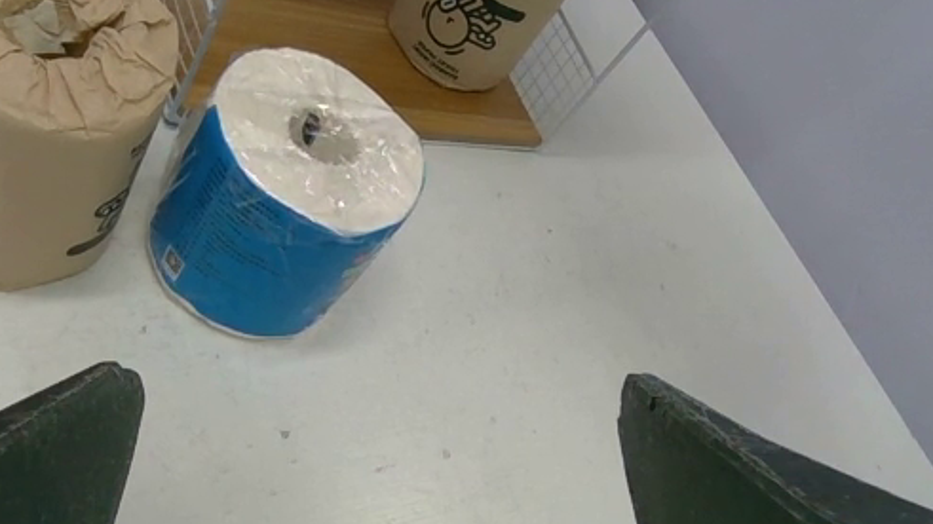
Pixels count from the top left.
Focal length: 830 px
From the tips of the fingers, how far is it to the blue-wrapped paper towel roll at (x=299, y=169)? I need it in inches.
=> 9 inches
